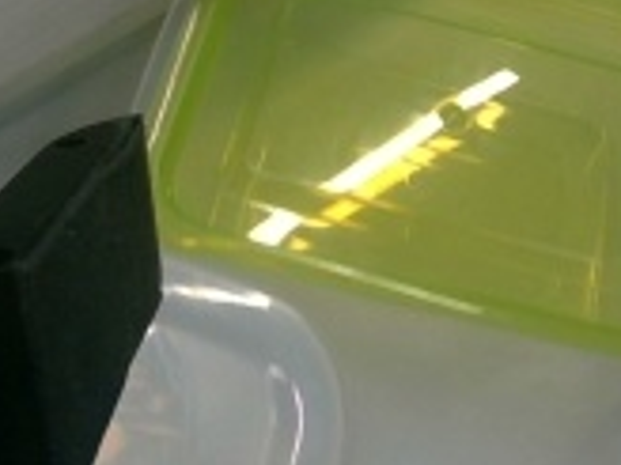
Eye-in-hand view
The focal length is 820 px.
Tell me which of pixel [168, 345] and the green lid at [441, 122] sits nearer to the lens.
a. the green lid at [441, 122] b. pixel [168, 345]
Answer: b. pixel [168, 345]
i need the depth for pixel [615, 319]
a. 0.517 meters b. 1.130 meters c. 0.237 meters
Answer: c. 0.237 meters
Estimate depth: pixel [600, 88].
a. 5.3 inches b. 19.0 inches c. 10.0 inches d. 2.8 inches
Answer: c. 10.0 inches
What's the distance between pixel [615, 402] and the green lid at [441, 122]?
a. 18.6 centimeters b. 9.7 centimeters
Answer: b. 9.7 centimeters
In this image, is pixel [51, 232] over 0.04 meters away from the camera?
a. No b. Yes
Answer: b. Yes
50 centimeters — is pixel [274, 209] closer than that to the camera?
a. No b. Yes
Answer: b. Yes
